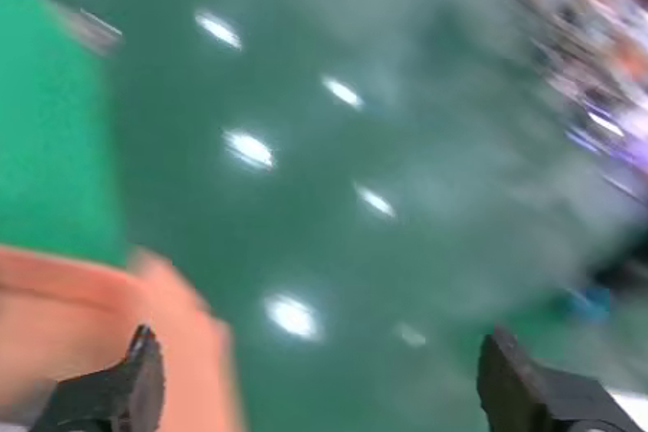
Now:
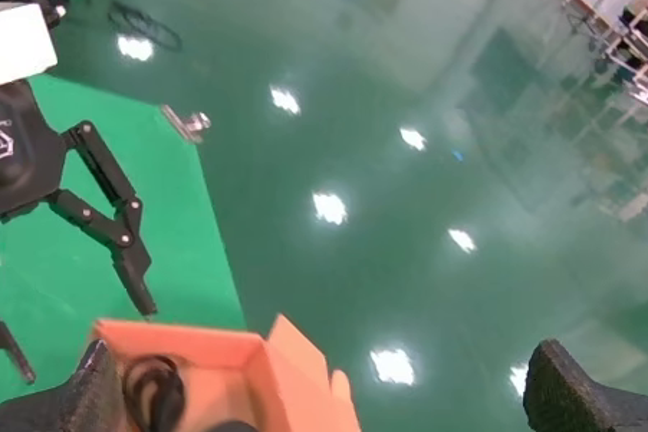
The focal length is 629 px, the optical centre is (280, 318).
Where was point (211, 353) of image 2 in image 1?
[85, 289]
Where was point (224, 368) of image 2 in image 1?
[97, 306]
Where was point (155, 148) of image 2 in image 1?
[51, 55]
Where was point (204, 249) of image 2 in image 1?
[91, 174]
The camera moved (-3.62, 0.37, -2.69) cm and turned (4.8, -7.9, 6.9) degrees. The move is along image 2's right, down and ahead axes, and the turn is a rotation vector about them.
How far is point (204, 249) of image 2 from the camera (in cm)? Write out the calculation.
Same point in image 1: (91, 174)
Lens distortion: small
Corrected for the turn = (91, 174) rotated by (-4.8, 7.9, -6.9) degrees = (172, 250)
Parallax in x = 172 − 204 = -32 px
Pixels from centre = 172 − 280 = -108 px
Depth = (focal length × move right − pixels from centre × move ahead) / parallax = (629 × (-3.62) − (-108) × (-2.69)) / (-32) = (-2276.98 − 290.52) / (-32) = -2567.5 / (-32) = 80.2 cm
